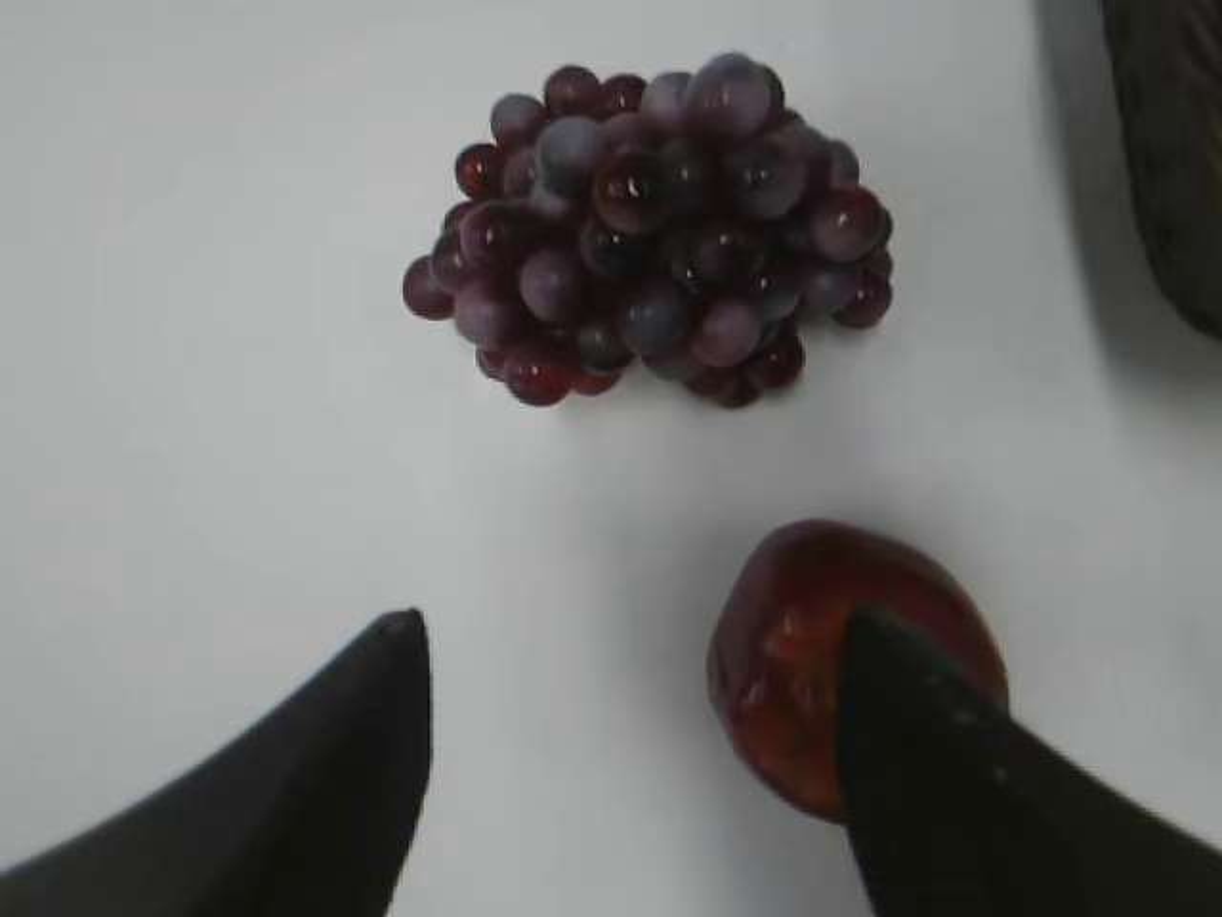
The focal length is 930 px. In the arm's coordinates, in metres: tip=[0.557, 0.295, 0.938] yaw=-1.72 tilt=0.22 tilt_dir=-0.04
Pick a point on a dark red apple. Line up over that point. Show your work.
Dark red apple: at (774, 654)
Spot straight below the gripper: (639, 459)
Error right in the picture ≈ 0.033 m
Error up in the picture ≈ -0.033 m
Picture right, in the arm's axes = (cos(yaw), sin(yaw)) = (cos(-1.72), sin(-1.72)) = (-0.149, -0.989)
Picture up, in the arm's axes = (-sin(yaw), cos(yaw)) = (0.989, -0.149)
Move = error right * picture right + error up * picture up = 0.033 * (-0.149, -0.989) + (-0.033) * (0.989, -0.149) = (-0.038, -0.028) m
Goal = tip + move = (0.557, 0.295) + (-0.038, -0.028) = (0.519, 0.267) m
Distance to move = sqrt((-0.038)^2 + (-0.028)^2) = 0.047 m
Already lined up (within 0.02 m)? 0.047 >= 0.02, so no
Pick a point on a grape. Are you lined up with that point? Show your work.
Grape: at (426, 297)
Spot straight below the gripper: (639, 459)
Error right in the picture ≈ -0.059 m
Error up in the picture ≈ 0.050 m
Picture right, in the arm's axes = (cos(yaw), sin(yaw)) = (cos(-1.72), sin(-1.72)) = (-0.149, -0.989)
Picture up, in the arm's axes = (-sin(yaw), cos(yaw)) = (0.989, -0.149)
Move = error right * picture right + error up * picture up = -0.059 * (-0.149, -0.989) + 0.050 * (0.989, -0.149) = (0.058, 0.051) m
Goal = tip + move = (0.557, 0.295) + (0.058, 0.051) = (0.615, 0.346) m
Distance to move = sqrt(0.058^2 + 0.051^2) = 0.077 m
Lined up (within 0.02 m)? 0.077 >= 0.02, so no
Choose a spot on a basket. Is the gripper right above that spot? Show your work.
Basket: at (1165, 42)
Spot straight below the gripper: (639, 459)
Error right in the picture ≈ 0.125 m
Error up in the picture ≈ 0.112 m
Picture right, in the arm's axes = (cos(yaw), sin(yaw)) = (cos(-1.72), sin(-1.72)) = (-0.149, -0.989)
Picture up, in the arm's axes = (-sin(yaw), cos(yaw)) = (0.989, -0.149)
Move = error right * picture right + error up * picture up = 0.125 * (-0.149, -0.989) + 0.112 * (0.989, -0.149) = (0.092, -0.140) m
Goal = tip + move = (0.557, 0.295) + (0.092, -0.140) = (0.649, 0.155) m
Distance to move = sqrt(0.092^2 + (-0.140)^2) = 0.168 m
Lined up (within 0.02 m)? 0.168 >= 0.02, so no
